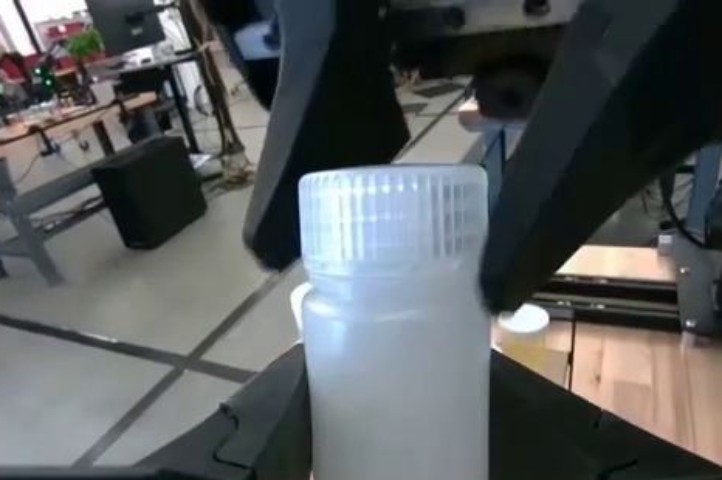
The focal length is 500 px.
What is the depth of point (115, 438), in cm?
176.9
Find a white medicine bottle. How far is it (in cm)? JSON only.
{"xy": [395, 319], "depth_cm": 8.3}
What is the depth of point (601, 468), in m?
0.06
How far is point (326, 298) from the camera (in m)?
0.09
